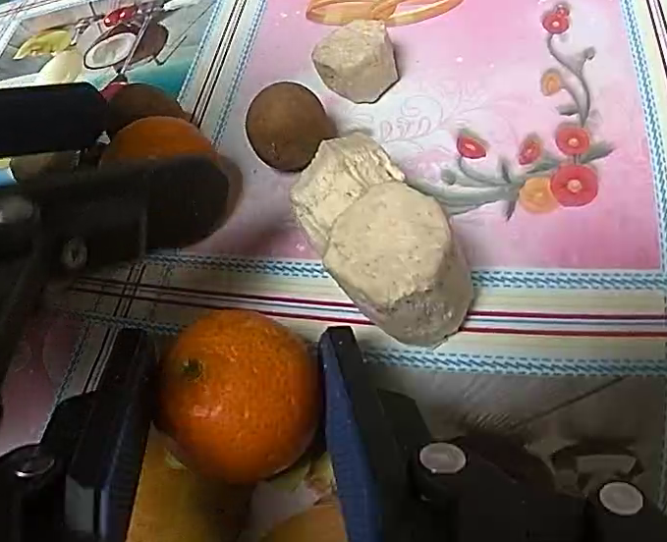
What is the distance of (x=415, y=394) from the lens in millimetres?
122

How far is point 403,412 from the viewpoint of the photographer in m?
0.094

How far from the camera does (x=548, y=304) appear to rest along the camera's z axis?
0.122 m

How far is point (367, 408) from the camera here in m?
0.093

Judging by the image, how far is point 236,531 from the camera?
116mm

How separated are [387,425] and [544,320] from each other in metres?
0.049

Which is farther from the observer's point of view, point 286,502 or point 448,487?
point 286,502

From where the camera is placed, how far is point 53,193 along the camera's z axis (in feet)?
0.296

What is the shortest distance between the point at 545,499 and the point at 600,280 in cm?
5.9

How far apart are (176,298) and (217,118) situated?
0.060 meters

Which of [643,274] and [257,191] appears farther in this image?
[257,191]

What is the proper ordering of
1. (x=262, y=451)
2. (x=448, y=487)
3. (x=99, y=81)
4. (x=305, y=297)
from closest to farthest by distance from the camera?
(x=448, y=487) → (x=262, y=451) → (x=305, y=297) → (x=99, y=81)

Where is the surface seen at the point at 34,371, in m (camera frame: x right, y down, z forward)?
(-0.079, 0.029, 0.148)

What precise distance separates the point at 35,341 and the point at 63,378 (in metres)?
0.017

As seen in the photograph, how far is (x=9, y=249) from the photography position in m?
0.077

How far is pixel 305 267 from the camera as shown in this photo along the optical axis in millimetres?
143

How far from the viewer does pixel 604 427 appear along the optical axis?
107 mm

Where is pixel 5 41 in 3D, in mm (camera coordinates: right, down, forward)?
(-156, -108, 244)

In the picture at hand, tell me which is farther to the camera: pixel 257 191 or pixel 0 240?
pixel 257 191

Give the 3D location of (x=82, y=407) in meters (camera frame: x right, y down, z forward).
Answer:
(-0.039, 0.023, 0.088)

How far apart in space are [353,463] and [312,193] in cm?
5.9

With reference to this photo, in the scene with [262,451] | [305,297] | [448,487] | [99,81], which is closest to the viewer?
[448,487]

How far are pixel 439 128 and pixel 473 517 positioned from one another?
4.15 inches
